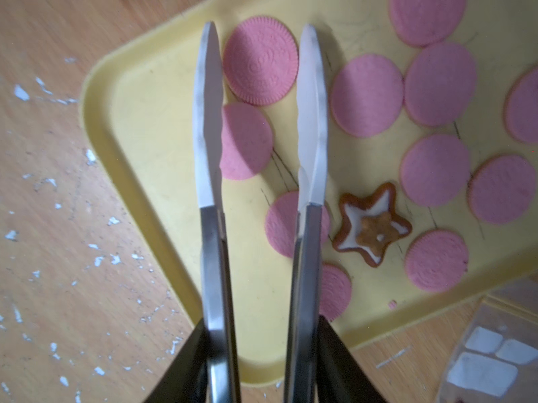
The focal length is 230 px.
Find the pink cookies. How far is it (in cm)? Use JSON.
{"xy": [366, 99], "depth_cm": 13.5}
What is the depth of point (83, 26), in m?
0.127
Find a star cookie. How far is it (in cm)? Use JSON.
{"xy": [372, 222], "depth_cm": 13.5}
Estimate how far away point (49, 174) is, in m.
0.143
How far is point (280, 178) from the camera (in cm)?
14.5
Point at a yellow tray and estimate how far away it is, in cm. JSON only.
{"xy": [146, 121], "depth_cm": 13.6}
